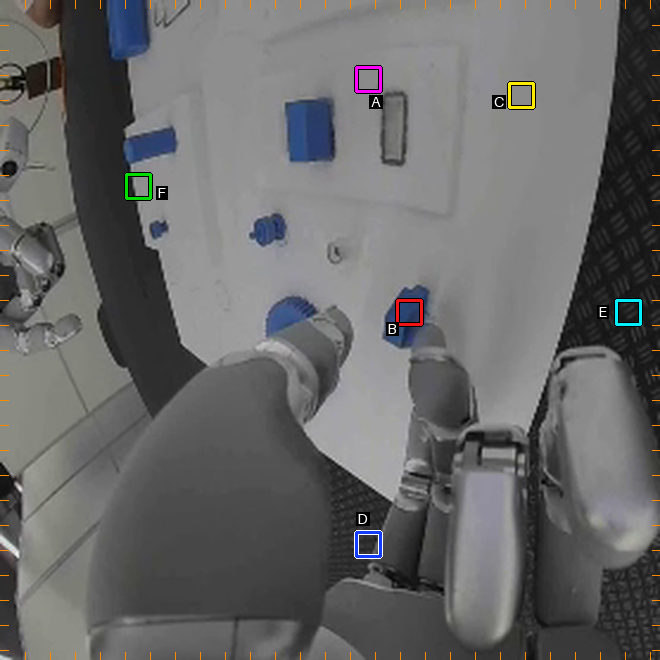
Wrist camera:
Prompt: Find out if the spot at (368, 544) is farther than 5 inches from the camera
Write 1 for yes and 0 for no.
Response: 1

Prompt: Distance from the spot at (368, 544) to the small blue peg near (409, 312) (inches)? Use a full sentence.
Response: The straight-line distance between the small blue peg near (409, 312) and the spot at (368, 544) is 8.3 inches.

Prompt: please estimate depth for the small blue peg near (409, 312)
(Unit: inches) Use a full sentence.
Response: Measured from the camera, the small blue peg near (409, 312) is 5.2 inches away.

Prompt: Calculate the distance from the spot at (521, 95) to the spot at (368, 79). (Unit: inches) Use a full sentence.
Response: The estimated distance from the spot at (368, 79) to the spot at (521, 95) is 2.3 inches.

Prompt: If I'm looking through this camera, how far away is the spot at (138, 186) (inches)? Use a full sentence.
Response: The distance between the lens and the spot at (138, 186) is 11.9 inches.

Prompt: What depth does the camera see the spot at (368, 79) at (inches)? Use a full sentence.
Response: Judging by eye, the spot at (368, 79) is 4.8 inches from the camera.

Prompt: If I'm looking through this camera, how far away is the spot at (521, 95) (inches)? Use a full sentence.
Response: The camera sees the spot at (521, 95) at a depth of 3.6 inches.

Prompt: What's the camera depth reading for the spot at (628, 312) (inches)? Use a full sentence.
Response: Relative to the camera, the spot at (628, 312) sits at a depth of 3.6 inches.

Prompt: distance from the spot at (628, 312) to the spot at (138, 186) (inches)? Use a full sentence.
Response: Measured point to point, the spot at (628, 312) and the spot at (138, 186) are 15.4 inches apart.

